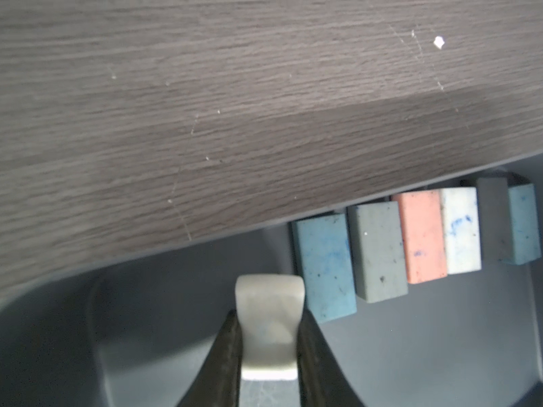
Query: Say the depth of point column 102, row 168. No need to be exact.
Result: 9 centimeters or so.
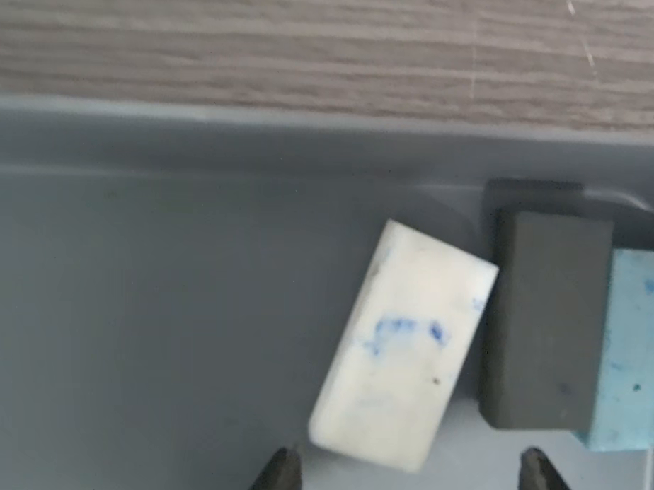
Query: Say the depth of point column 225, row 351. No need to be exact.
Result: 11 centimeters or so.
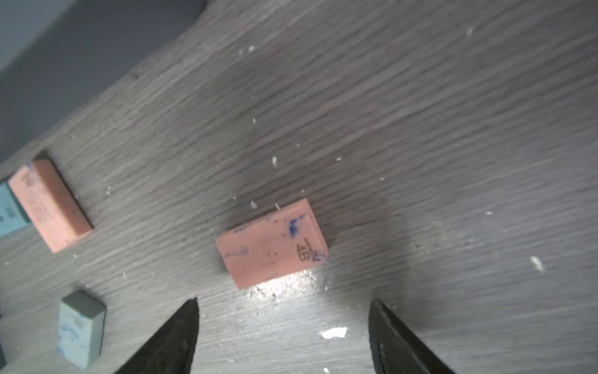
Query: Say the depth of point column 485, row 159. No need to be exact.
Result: 8 centimeters or so.
